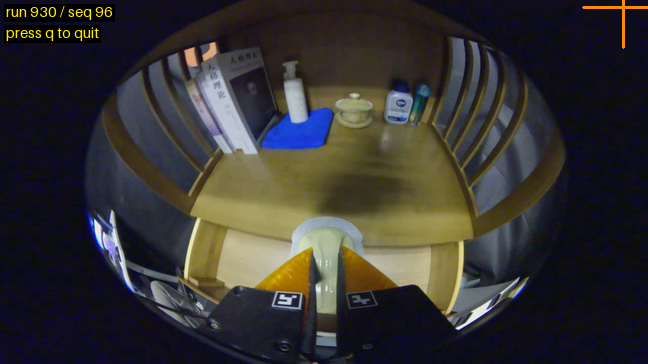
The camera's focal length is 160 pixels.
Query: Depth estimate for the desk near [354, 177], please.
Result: Roughly 26.8 cm.
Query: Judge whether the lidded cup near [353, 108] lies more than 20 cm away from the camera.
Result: yes
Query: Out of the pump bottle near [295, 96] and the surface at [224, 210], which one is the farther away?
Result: The pump bottle near [295, 96], by depth.
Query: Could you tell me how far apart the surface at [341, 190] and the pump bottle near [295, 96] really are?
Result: I get 26.0 cm.
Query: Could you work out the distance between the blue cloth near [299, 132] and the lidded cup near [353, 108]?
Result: I'd say 12.9 cm.
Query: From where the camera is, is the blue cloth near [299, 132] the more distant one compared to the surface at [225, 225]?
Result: yes
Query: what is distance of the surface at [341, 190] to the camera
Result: Looks like 25.4 cm.
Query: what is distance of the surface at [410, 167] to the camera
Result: Its depth is about 27.4 cm.
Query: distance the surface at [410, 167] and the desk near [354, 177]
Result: Just about 11.1 cm.
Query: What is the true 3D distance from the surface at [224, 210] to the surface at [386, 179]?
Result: Roughly 28.7 cm in a straight line.
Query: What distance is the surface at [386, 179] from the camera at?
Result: Approximately 26.1 cm.
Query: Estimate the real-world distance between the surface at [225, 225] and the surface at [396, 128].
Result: I get 43.1 cm.
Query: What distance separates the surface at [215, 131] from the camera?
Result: 26.3 cm, roughly.
